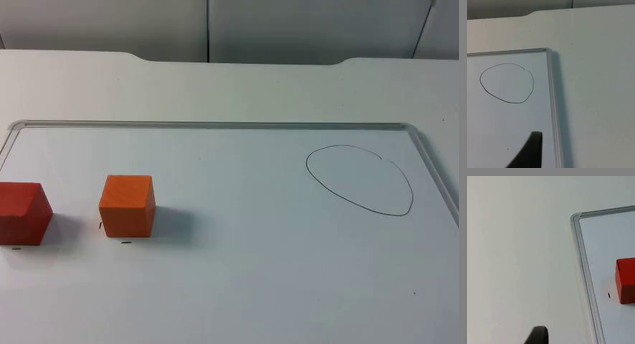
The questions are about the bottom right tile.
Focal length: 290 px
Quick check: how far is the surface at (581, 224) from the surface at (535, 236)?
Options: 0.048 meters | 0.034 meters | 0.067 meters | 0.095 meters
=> 0.095 meters
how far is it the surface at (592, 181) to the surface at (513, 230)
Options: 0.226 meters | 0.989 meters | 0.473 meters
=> 0.226 meters
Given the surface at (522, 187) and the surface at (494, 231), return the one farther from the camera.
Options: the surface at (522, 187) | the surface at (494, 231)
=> the surface at (522, 187)
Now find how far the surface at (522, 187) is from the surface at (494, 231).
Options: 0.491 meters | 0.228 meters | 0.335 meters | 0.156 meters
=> 0.156 meters
